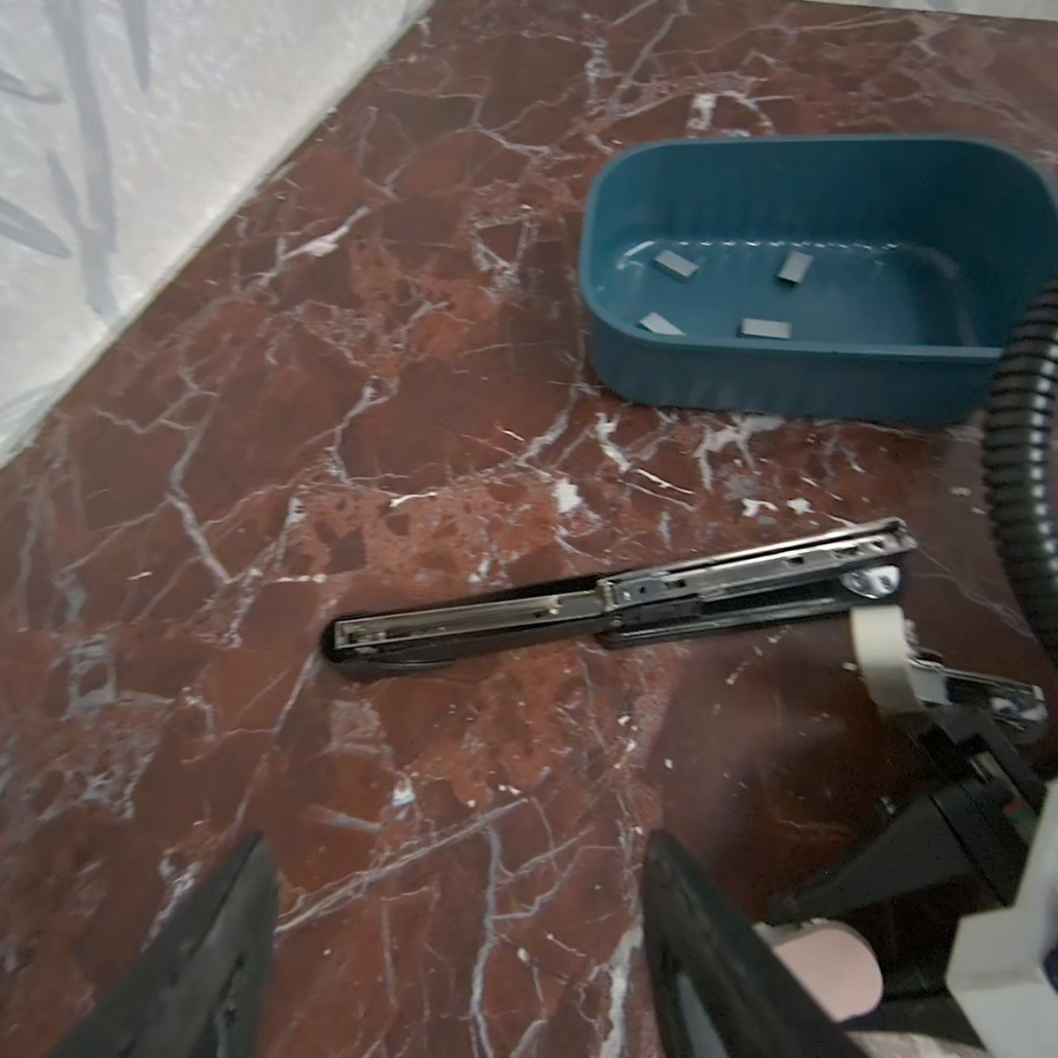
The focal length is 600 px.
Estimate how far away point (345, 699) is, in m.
0.31
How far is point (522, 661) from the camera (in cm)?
30.4
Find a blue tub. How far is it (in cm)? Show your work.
Position in the image: (929, 226)
Edges: (817, 416), (834, 137)
Size in pixels = sqrt((834 - 817)^2 + (416 - 137)^2) = 280 px
True size: about 16.9 cm
Distance from the camera = focal length * true size / size in pixels = 600 * 16.9 / 280 = 36.2 cm
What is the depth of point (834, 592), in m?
0.29
